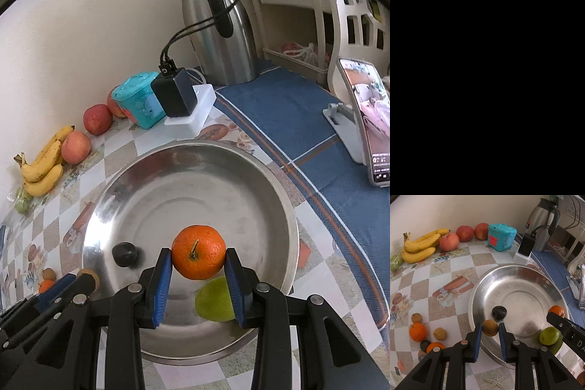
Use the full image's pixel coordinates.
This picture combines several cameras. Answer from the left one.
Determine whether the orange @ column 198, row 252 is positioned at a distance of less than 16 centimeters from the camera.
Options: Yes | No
Yes
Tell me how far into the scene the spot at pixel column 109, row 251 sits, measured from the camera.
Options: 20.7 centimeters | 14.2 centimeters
20.7 centimeters
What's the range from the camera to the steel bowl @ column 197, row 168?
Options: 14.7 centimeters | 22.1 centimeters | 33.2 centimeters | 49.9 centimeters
22.1 centimeters
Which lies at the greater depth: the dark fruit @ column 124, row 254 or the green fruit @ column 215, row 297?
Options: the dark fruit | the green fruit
the dark fruit
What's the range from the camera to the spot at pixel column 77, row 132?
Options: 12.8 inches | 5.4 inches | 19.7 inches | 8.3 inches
12.8 inches
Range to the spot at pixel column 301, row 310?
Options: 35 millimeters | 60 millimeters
60 millimeters
